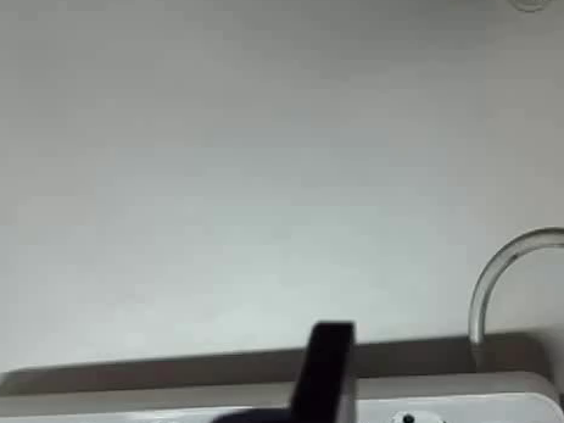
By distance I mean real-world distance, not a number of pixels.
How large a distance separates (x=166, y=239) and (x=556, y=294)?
0.690 feet

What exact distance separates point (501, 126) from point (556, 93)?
33mm

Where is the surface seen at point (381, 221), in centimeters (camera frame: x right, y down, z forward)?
(5.3, 0.5, 47.2)

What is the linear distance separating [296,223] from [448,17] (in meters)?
0.13

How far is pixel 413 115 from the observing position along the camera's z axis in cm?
46.3

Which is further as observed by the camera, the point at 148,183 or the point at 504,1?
the point at 148,183

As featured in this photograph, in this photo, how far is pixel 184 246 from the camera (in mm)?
486

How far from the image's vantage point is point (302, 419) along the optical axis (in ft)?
0.41

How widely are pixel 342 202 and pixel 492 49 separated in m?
0.11

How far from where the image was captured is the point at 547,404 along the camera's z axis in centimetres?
42.0

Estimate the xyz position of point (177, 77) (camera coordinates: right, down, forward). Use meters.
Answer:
(-0.051, -0.068, 0.475)

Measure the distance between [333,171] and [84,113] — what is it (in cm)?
12.9

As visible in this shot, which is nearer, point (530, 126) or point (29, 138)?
point (530, 126)

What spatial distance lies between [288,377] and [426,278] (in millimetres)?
93

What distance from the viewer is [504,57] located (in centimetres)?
45.3

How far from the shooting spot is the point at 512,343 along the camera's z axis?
473mm

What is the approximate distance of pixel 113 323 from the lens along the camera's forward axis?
497 millimetres

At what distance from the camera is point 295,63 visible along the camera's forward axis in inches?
18.37

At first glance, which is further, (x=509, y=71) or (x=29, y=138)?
(x=29, y=138)

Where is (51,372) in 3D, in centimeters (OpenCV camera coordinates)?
(-12.1, 8.7, 50.4)

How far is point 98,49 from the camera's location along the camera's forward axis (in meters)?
0.48
